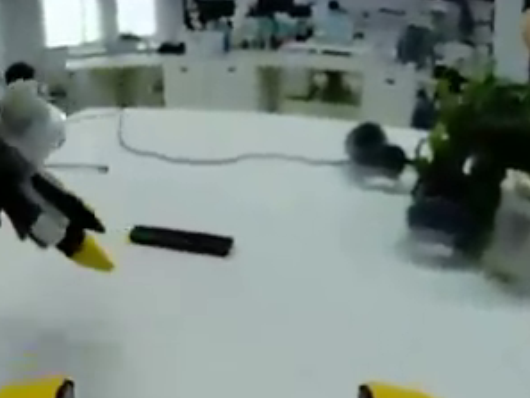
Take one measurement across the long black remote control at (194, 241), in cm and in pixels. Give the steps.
Real span ≈ 14.6 cm
Endpoints: (131, 233), (232, 247)
Span in pixels = √((232 - 131)² + (247 - 233)²) = 102 px
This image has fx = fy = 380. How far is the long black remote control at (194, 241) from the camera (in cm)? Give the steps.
Distance = focal length · real span / span in pixels = 380 · 14.6 / 102 = 54.4 cm
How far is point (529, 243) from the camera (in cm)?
35.5
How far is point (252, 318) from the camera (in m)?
0.391
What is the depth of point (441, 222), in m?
0.439
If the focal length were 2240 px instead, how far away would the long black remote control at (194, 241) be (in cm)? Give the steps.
Distance = focal length · real span / span in pixels = 2240 · 14.6 / 102 = 320.6 cm
